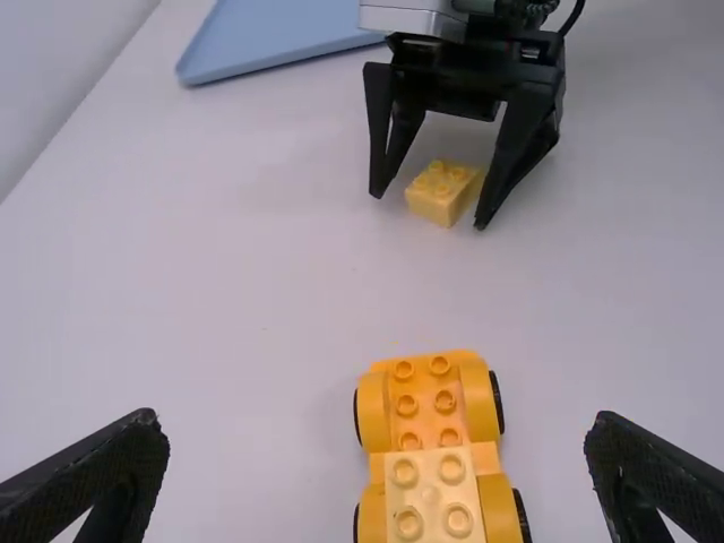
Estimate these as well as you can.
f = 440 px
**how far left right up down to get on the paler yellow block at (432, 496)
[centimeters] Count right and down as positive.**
[2.0, 5.8]

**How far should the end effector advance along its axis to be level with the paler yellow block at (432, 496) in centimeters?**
3.0

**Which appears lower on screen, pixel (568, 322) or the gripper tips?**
the gripper tips

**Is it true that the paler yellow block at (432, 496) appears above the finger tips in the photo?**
no

